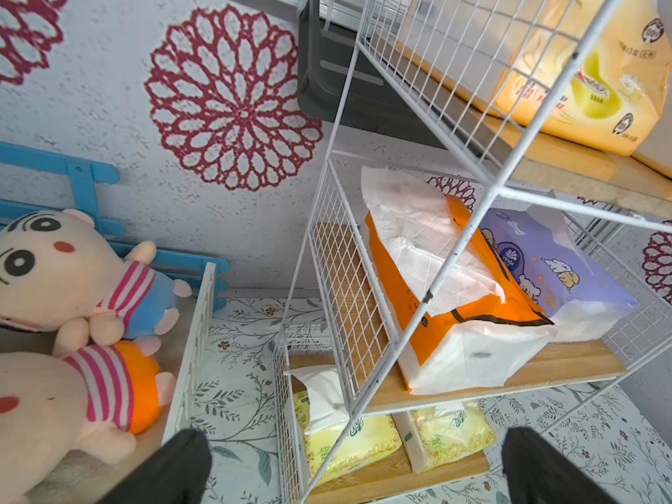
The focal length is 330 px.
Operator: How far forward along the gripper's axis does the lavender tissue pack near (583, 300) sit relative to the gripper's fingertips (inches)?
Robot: The lavender tissue pack near (583, 300): 6.9 inches.
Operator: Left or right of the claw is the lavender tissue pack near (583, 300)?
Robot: Right.
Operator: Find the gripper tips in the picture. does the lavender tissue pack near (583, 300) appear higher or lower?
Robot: The lavender tissue pack near (583, 300) is higher in the picture.
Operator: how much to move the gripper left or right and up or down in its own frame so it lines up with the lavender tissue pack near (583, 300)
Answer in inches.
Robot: The gripper should go 7.5 inches to the right and 2.7 inches down.
